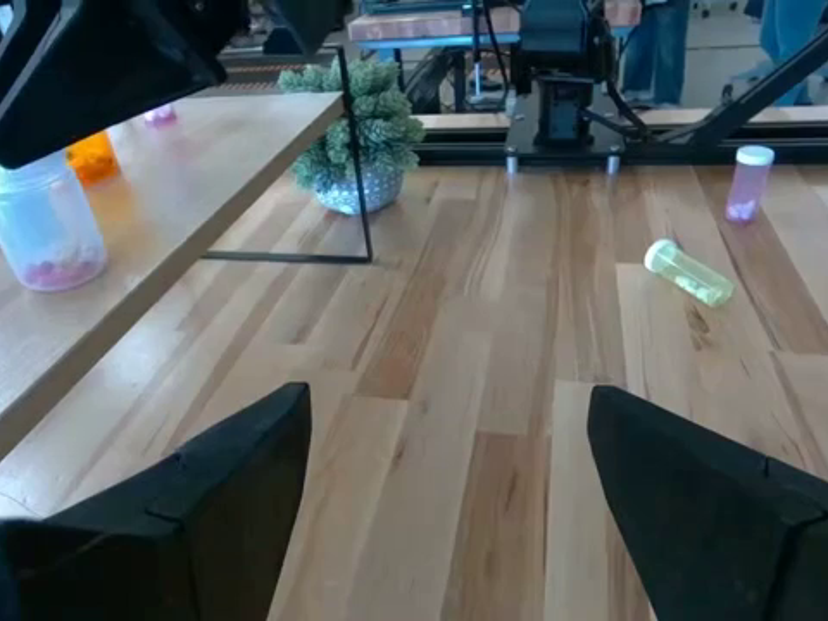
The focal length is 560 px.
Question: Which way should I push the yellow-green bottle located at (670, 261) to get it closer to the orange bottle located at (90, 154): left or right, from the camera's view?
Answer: Left

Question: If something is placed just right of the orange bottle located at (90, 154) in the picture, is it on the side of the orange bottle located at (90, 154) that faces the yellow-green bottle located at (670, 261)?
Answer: Yes

